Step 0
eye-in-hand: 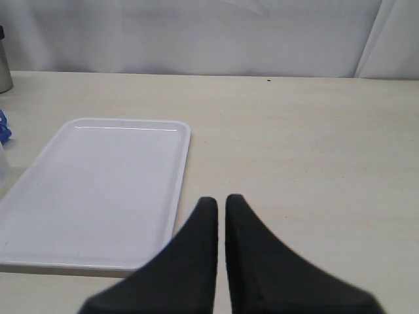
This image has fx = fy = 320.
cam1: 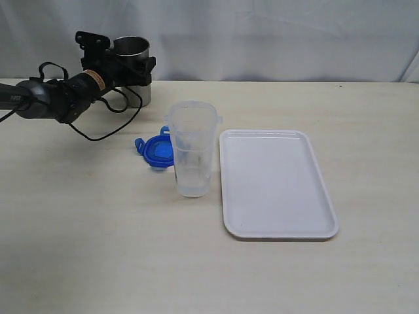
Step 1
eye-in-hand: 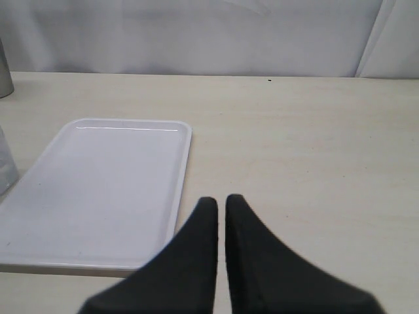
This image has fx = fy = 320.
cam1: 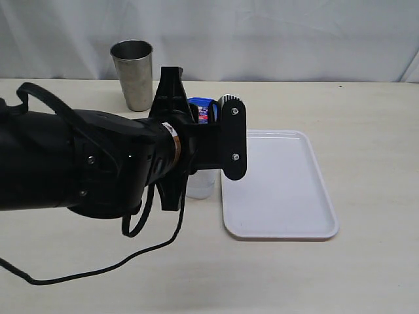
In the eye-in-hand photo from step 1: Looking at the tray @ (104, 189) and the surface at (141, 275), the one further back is the tray @ (104, 189).
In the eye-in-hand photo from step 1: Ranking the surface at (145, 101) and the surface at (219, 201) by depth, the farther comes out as the surface at (145, 101).
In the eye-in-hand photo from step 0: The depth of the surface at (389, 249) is 316mm.
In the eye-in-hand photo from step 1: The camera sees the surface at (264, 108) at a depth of 548mm.
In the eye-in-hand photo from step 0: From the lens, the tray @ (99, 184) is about 389mm away.
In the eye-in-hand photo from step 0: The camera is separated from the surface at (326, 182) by 394mm.
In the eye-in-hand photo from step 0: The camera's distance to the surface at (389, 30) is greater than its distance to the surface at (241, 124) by 95mm.
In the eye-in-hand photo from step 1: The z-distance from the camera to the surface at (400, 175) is 405mm.
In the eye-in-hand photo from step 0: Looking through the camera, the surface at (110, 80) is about 644mm away.
